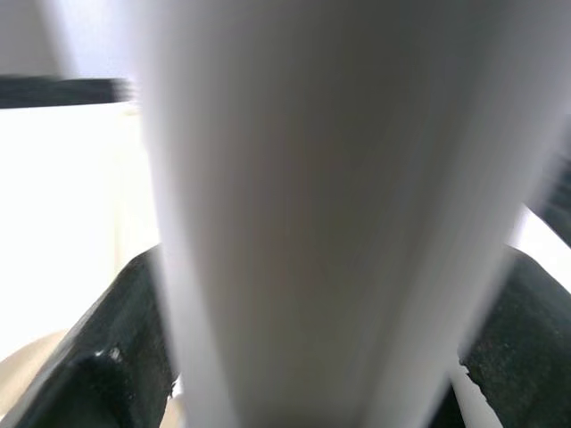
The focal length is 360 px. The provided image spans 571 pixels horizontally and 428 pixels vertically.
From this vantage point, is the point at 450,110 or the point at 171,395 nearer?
the point at 450,110

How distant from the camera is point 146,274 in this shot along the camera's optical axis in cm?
6.8

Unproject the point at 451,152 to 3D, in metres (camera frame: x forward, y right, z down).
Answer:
(0.052, 0.024, -0.008)

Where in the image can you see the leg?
[312,178]

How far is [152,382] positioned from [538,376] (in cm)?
6.7

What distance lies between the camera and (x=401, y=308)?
0.202ft

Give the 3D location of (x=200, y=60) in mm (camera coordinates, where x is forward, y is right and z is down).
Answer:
(52, -12, -21)

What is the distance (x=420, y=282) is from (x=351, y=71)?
0.037 meters

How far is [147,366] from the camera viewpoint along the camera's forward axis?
0.063 m

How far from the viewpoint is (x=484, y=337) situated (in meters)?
0.068

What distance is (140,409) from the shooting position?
0.203 feet

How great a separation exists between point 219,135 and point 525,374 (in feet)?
0.216

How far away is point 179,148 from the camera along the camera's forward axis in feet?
0.186

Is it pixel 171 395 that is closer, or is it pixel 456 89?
pixel 456 89

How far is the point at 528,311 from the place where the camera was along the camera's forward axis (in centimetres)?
6.0

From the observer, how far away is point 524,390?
6.3 centimetres

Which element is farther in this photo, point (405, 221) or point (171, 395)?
point (171, 395)
